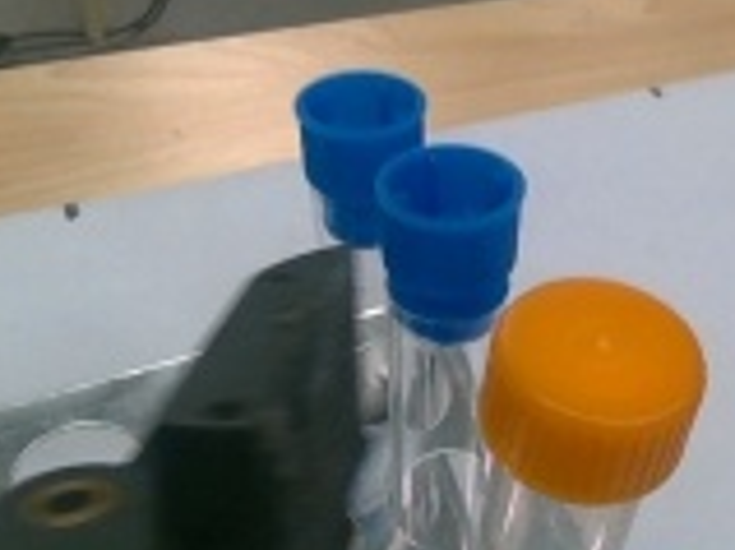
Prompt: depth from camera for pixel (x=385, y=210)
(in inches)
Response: around 3.8 inches

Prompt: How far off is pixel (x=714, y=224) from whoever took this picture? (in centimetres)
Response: around 30.3 centimetres

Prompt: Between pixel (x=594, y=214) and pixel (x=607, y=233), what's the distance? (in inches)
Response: around 0.3 inches

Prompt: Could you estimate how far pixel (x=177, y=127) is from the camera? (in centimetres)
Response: around 35.6 centimetres

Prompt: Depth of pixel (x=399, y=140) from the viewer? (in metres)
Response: around 0.120 metres

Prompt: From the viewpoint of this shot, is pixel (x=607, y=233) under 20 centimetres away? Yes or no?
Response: no

